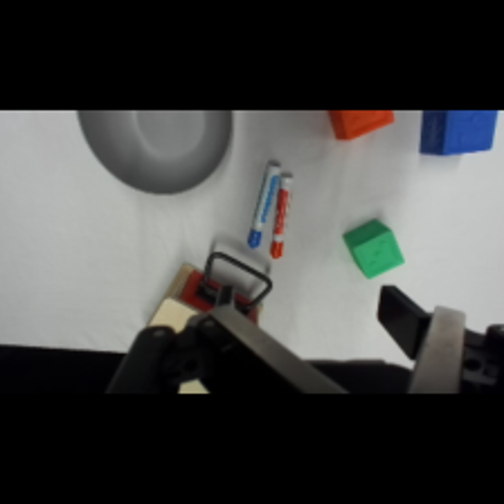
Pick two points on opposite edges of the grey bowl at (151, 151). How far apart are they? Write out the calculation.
Physical size ≈ 15.6 cm
Opposite edges: (95, 151), (223, 151)
Size in pixels = 223 − 95 = 128 px
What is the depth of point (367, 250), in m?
0.364
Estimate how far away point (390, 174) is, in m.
0.375
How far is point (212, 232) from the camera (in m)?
0.411
